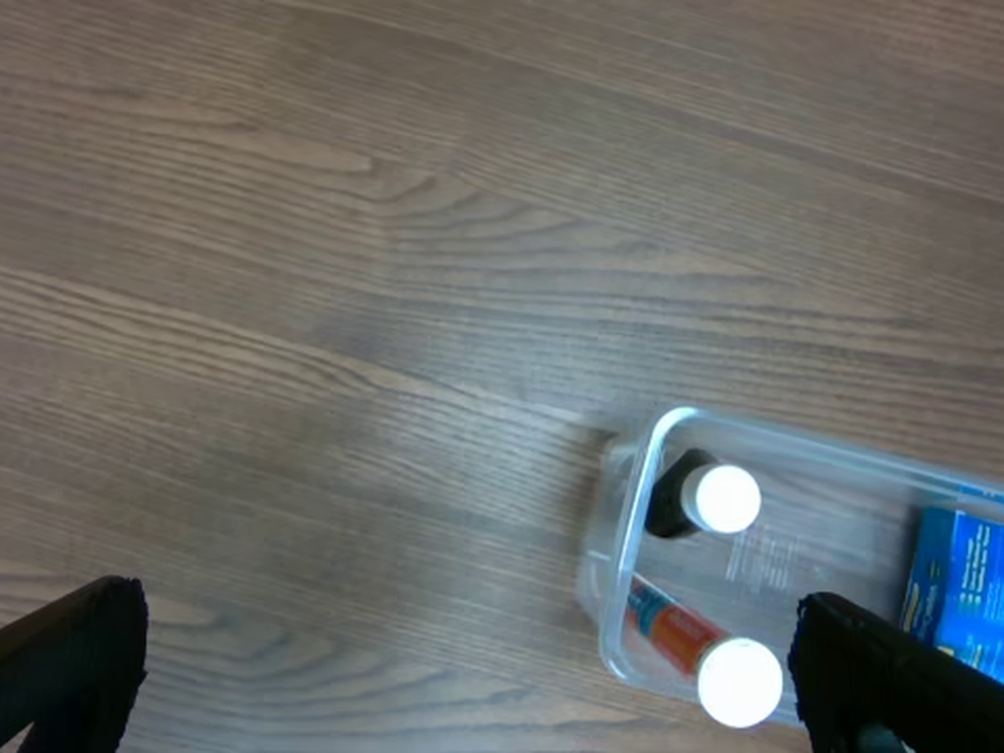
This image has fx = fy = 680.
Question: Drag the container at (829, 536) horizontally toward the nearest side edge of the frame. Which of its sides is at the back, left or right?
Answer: left

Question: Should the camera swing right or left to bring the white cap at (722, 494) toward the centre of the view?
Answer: right

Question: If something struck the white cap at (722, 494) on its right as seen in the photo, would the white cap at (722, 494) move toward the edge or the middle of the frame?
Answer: the middle

